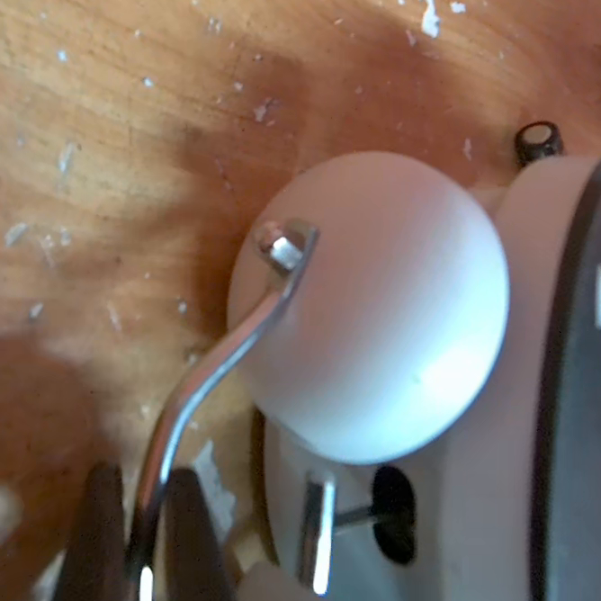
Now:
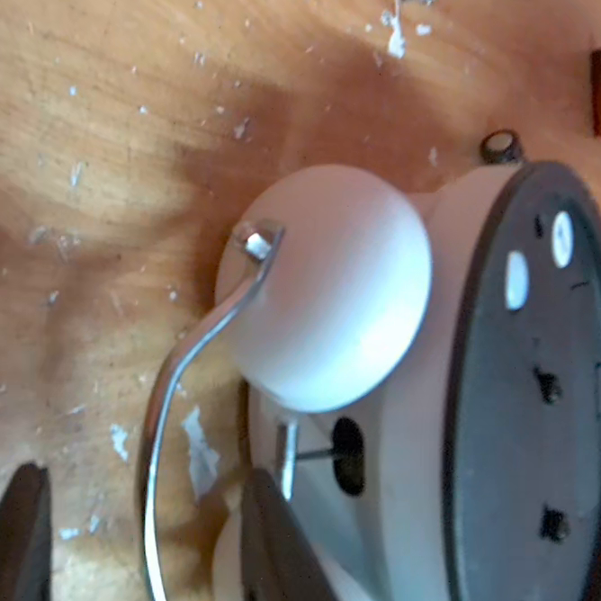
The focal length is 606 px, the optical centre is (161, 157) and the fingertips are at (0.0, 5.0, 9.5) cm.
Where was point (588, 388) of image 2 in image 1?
out of view
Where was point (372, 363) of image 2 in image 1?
[437, 405]
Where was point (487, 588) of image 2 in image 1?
out of view
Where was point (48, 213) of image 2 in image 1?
[29, 206]
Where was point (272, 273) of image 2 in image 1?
[303, 286]
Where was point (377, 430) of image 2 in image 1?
[436, 487]
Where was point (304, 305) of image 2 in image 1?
[348, 327]
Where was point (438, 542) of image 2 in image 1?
out of view
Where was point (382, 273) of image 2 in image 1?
[452, 291]
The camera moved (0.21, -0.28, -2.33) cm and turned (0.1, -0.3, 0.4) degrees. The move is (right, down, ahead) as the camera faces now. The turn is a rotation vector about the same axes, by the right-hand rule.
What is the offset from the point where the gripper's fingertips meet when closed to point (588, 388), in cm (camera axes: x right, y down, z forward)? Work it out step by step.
Match in image 1: out of view, so can't triangulate
Depth by eye ≈ 16.0 cm
Right of the camera ≈ 11.3 cm
Down from the camera ≈ 5.7 cm
Offset = (right, down, depth) − fingertips = (11.3, 5.7, 16.0) − (0.0, 5.0, 9.5) = (11.3, 0.7, 6.5) cm
Between the fingers? no
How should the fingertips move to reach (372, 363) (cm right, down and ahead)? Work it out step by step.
Match in image 1: (437, 405)
Lens distortion: small
With the camera's turn undone = (437, 405) rotated by (-0.1, 0.3, -0.4) degrees = (443, 405)
Shift in x = 443 − 372 = 71 px
Pixels from centre = 443 − 161 = 282 px
Depth = (focal length × move right − pixels from centre × move ahead) ÷ shift = (606 × 0.21 − 282 × (-2.33)) ÷ 71 = (127.26 − (-657.06)) ÷ 71 = 784.32 ÷ 71 = 11.0 cm
Right of the camera ≈ 3.8 cm
Down from the camera ≈ 3.5 cm
Offset = (right, down, depth) − fingertips = (3.8, 3.5, 11.0) − (0.0, 5.0, 9.5) = (3.8, -1.5, 1.5) cm
Between the fingers? no
